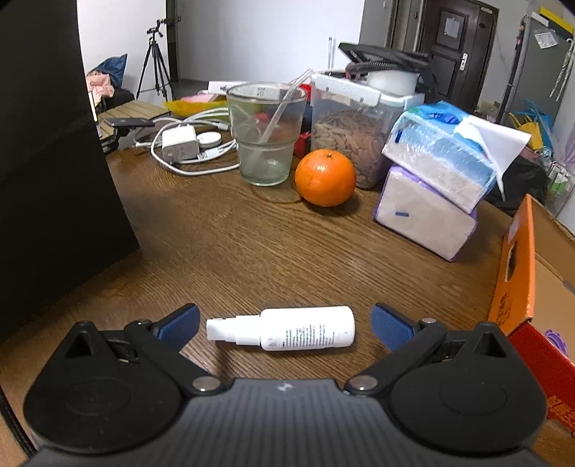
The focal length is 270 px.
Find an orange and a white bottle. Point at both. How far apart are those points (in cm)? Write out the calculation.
Orange: pixel (324, 174), depth ~ 25.5 cm
White bottle: pixel (322, 326), depth ~ 16.2 cm
Gap in the image plane ~ 11.9 cm
Depth gap = 25.5 - 16.2 = 9.3 cm
Straight-line distance = sqrt(gap in the image plane**2 + depth gap**2) = sqrt(11.9**2 + 9.3**2) = 15.1 cm
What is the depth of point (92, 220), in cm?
17.8
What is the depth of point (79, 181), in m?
0.15
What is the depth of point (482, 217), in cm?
30.2
